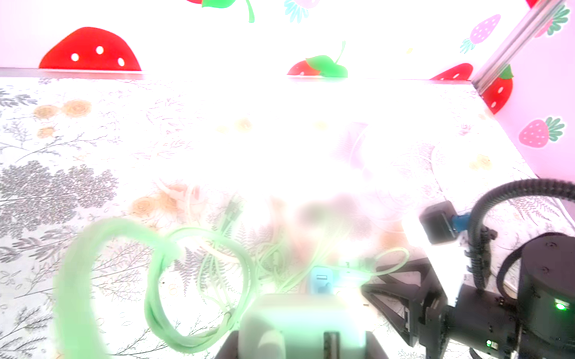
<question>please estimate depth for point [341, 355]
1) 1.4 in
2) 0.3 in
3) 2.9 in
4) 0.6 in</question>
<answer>3) 2.9 in</answer>
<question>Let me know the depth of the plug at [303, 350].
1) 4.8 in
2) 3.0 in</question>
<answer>2) 3.0 in</answer>
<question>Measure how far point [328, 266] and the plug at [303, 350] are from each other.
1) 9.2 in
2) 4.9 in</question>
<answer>1) 9.2 in</answer>
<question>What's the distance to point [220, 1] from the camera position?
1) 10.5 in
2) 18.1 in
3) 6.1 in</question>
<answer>2) 18.1 in</answer>
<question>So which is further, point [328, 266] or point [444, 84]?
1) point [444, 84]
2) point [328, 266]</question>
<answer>1) point [444, 84]</answer>
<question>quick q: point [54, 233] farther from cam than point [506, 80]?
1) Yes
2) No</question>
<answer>2) No</answer>
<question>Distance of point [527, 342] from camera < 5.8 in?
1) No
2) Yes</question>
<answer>1) No</answer>
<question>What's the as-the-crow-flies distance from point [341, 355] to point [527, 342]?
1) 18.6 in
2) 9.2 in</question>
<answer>2) 9.2 in</answer>
